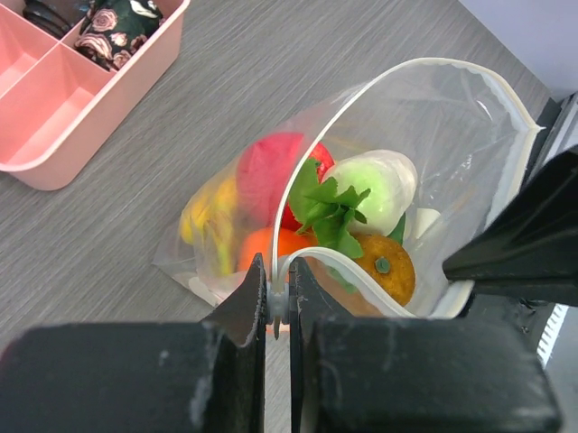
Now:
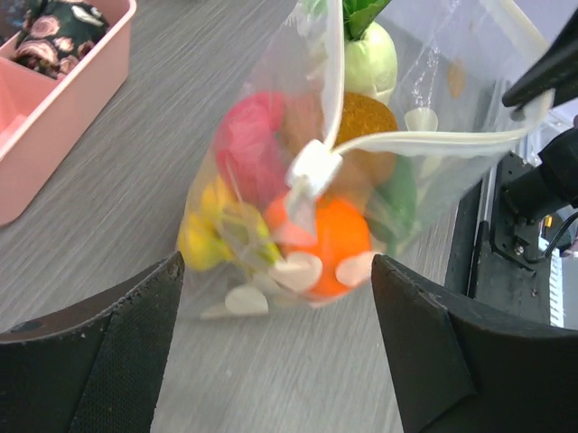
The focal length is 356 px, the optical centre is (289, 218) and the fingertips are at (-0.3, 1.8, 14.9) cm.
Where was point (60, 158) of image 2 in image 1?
[109, 133]
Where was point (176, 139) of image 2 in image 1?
[212, 125]
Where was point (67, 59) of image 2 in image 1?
[120, 54]
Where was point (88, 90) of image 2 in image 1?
[137, 78]
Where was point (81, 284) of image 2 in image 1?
[112, 249]
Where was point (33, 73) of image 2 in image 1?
[91, 63]
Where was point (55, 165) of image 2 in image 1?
[104, 139]
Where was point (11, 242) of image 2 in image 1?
[61, 203]
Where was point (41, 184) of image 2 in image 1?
[90, 156]
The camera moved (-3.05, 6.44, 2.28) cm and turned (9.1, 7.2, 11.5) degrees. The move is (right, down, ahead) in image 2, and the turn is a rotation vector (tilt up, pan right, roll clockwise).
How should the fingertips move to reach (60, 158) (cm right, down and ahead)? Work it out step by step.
In image 1: (109, 133)
Lens distortion: small
With the camera's turn undone = (109, 133) rotated by (-9.1, -7.2, -11.5) degrees = (44, 231)
Disparity in y = 231 - 158 = 73 px
Pixels from centre = 231 - 218 = 13 px
Depth = (focal length · move down - pixels from centre · move ahead) / disparity = (356 · 6.44 - 13 · 2.28) / 73 = (2292.64 - 29.64) / 73 = 2263 / 73 = 31.0 cm
Right of the camera ≈ -20.2 cm
Down from the camera ≈ -5.3 cm
Offset = (right, down, depth) - fingertips = (-20.2, -5.3, 31.0) - (-0.3, 1.8, 14.9) = (-19.9, -7.1, 16.1) cm
Between the fingers? no
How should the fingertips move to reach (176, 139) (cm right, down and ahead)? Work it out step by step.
In image 1: (212, 125)
Lens distortion: small
With the camera's turn undone = (212, 125) rotated by (-9.1, -7.2, -11.5) degrees = (155, 203)
Disparity in y = 203 - 139 = 64 px
Pixels from centre = 203 - 218 = -15 px
Depth = (focal length · move down - pixels from centre · move ahead) / disparity = (356 · 6.44 - (-15) · 2.28) / 64 = (2292.64 - (-34.2)) / 64 = 2326.84 / 64 = 36.4 cm
Right of the camera = (x - centre x) · depth / focal length = (176 - 289) · 36.4 / 356 = -11.6 cm
Down from the camera = (y - centre y) · depth / focal length = (139 - 218) · 36.4 / 356 = -8.1 cm
Offset = (right, down, depth) - fingertips = (-11.6, -8.1, 36.4) - (-0.3, 1.8, 14.9) = (-11.3, -9.9, 21.5) cm
Between the fingers? no
